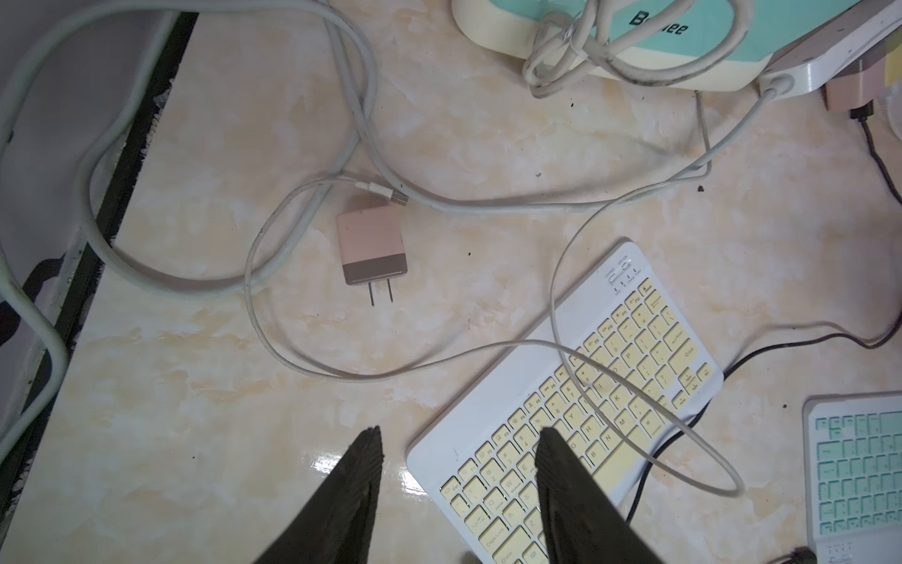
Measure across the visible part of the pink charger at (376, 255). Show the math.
True size ≈ 4.0 cm
Opposite edges: (341, 262), (404, 251)
Size in pixels = sqrt((404 - 341)^2 + (262 - 251)^2) = 64 px
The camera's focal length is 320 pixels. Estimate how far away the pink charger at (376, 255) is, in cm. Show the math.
Distance from the camera = focal length * true size / size in pixels = 320 * 4.0 / 64 = 20.0 cm
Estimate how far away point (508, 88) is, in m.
0.255
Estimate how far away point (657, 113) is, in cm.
28.2
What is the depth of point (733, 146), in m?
0.296
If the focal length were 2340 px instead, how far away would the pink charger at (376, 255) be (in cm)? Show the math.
Distance from the camera = focal length * true size / size in pixels = 2340 * 4.0 / 64 = 146.2 cm
